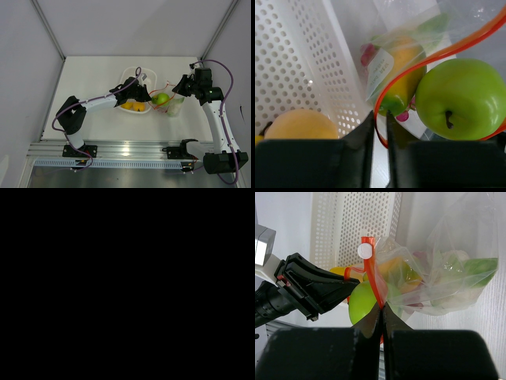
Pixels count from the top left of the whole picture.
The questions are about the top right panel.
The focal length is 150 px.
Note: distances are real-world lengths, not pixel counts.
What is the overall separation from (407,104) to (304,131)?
4.48 inches

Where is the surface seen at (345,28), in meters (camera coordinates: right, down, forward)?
(-0.065, -0.120, 0.274)

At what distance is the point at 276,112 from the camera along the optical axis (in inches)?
8.09

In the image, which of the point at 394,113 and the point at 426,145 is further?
the point at 394,113

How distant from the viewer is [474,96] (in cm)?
12.0

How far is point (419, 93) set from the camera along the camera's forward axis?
149 millimetres

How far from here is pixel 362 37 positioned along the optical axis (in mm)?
296

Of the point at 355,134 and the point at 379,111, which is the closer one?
the point at 355,134

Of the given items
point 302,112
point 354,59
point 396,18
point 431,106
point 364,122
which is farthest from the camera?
point 396,18

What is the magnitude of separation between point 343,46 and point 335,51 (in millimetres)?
15

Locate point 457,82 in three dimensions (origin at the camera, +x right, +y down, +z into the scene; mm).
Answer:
(63, -11, 127)

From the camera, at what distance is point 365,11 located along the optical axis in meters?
0.301

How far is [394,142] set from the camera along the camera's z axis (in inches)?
3.01

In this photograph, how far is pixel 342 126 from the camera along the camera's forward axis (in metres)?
0.245

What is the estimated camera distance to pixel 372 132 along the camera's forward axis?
0.108m

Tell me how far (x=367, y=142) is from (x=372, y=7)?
30.9 centimetres

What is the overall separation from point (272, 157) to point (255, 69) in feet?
0.714
